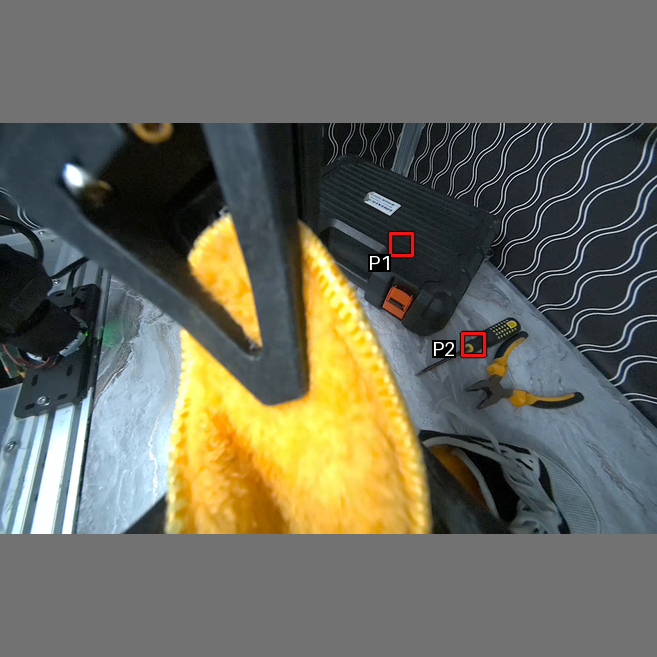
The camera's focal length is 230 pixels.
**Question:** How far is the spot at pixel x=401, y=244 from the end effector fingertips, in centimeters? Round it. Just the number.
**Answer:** 37

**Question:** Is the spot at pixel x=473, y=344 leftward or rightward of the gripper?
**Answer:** right

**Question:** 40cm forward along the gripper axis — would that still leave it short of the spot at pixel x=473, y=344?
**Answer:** Nope

